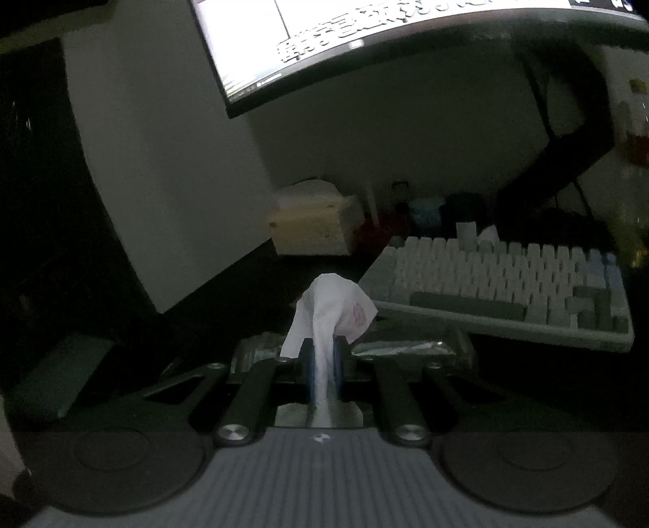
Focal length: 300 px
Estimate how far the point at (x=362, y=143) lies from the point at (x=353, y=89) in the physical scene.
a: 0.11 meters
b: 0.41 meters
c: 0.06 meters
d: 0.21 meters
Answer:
a
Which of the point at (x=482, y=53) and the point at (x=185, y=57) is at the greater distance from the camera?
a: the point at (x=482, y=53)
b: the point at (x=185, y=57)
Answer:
b
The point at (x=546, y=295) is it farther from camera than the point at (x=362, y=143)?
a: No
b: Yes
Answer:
a
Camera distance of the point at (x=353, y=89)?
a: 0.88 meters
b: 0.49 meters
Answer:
b
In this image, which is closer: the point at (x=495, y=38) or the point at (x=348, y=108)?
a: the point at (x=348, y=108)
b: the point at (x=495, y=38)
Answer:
b
